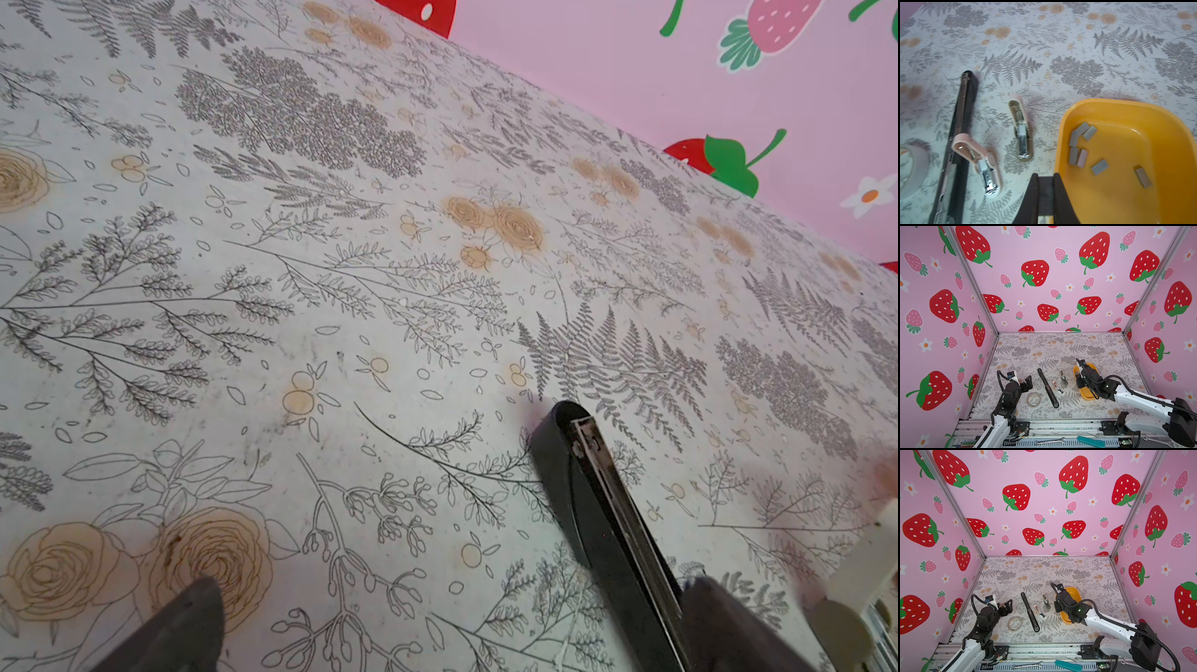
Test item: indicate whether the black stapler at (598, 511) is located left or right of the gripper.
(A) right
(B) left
A
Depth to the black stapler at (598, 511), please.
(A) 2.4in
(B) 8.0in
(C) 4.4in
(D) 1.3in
B
